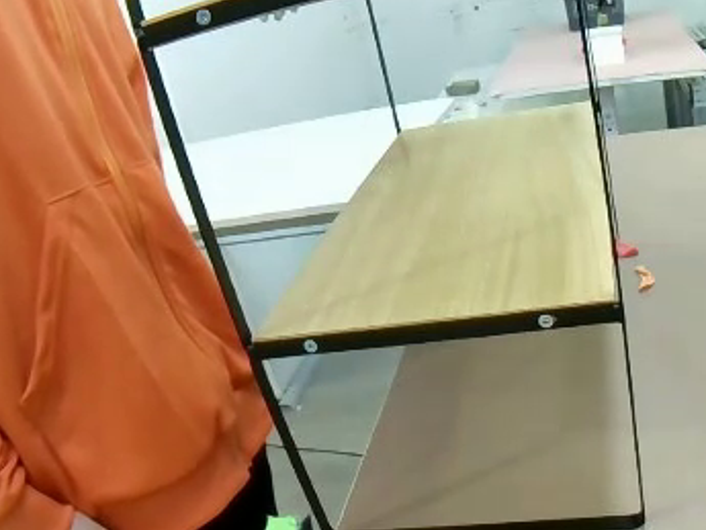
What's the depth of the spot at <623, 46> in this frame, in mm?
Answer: ~1955 millimeters
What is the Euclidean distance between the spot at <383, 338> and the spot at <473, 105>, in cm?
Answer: ~196.3 centimeters
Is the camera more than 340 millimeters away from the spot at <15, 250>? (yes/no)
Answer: yes
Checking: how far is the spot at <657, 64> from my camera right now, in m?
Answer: ~1.783 meters
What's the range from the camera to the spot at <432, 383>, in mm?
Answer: ~610 millimeters
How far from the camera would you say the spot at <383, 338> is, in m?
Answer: ~0.385 meters
